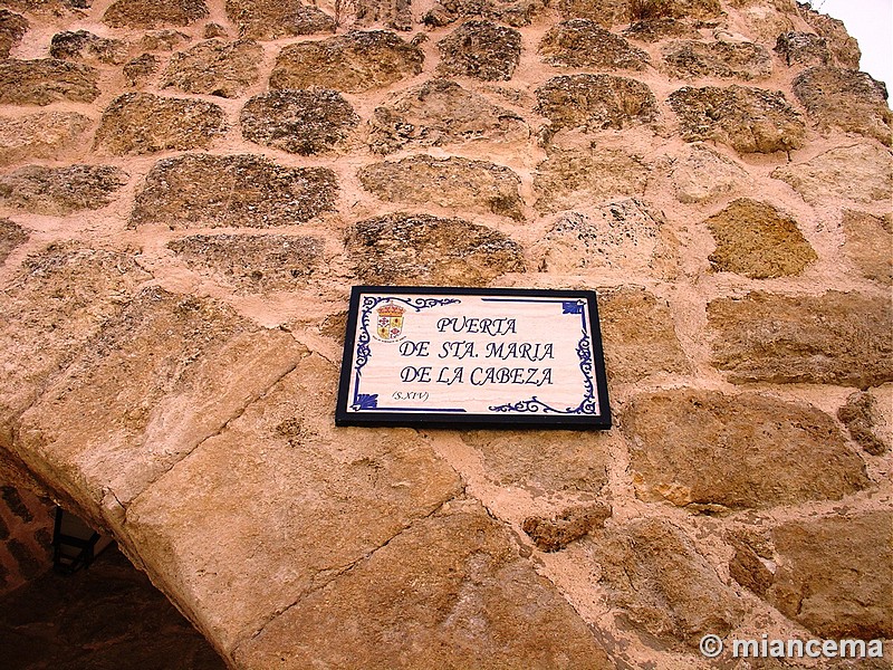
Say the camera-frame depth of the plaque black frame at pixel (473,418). 1.885 meters
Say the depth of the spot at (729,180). 2.309 meters
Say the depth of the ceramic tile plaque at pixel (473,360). 1.958 meters
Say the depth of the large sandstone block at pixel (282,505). 1.797 meters
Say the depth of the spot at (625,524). 1.812 meters
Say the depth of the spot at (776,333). 2.057 meters
